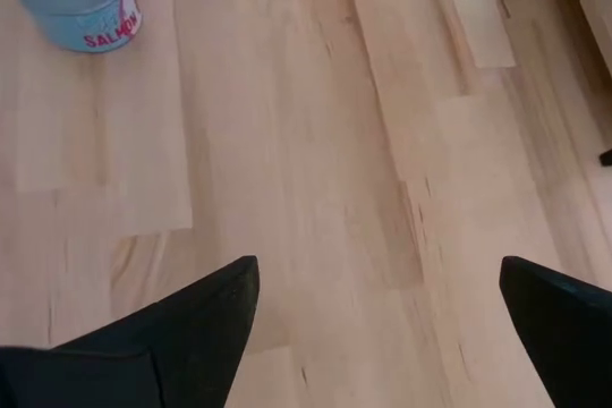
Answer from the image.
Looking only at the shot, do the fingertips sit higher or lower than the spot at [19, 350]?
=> Higher
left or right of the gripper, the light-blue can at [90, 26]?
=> Left
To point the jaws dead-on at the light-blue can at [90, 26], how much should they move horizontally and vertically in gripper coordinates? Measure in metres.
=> Left by 0.171 m / up by 0.081 m
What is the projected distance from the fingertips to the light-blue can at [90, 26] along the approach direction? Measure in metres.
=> 0.150 m
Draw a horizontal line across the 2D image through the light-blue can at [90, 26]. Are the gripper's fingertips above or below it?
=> Below
